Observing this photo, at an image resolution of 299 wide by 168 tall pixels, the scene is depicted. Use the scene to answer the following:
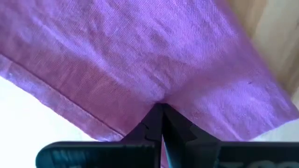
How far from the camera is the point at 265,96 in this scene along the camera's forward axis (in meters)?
0.101

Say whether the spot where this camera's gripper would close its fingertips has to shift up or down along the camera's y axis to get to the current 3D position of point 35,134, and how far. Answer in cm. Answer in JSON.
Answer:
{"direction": "down", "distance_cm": 2.2}

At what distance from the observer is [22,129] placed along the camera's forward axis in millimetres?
123

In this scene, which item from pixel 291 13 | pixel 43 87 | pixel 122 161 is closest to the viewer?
pixel 122 161

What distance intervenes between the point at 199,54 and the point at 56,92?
3.96 inches

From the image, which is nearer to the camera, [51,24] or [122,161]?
[122,161]

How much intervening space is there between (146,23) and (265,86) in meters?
0.086

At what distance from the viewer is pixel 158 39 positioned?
0.291 ft

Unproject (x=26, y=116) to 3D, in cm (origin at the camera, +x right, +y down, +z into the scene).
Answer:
(-9.7, 2.4, 11.6)

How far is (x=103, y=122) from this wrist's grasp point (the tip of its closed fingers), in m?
0.049

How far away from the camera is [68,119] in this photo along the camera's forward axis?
119 mm

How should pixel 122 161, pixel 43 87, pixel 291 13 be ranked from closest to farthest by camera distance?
pixel 122 161 < pixel 291 13 < pixel 43 87

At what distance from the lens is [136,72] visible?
0.323 feet

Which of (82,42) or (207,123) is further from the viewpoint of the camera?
(207,123)

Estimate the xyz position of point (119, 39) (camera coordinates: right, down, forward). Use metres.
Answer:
(-0.019, -0.027, 0.089)

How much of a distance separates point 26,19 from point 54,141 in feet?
0.320

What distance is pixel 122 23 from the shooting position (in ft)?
0.280

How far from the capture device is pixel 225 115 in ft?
0.358

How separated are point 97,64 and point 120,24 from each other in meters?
0.030

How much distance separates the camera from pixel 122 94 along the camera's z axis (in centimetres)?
10.7

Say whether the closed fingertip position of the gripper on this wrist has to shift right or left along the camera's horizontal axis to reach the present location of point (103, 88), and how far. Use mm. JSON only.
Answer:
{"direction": "left", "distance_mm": 43}

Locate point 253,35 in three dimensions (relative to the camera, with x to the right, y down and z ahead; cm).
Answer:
(6.0, -2.9, 8.7)

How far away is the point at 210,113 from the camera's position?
10.9 centimetres

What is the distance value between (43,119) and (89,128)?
36mm

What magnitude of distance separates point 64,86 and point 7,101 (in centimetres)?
4.6

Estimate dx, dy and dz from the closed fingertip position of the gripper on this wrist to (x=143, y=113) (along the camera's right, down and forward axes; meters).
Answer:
(-0.016, 0.002, 0.004)

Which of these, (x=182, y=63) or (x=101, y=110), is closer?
(x=182, y=63)
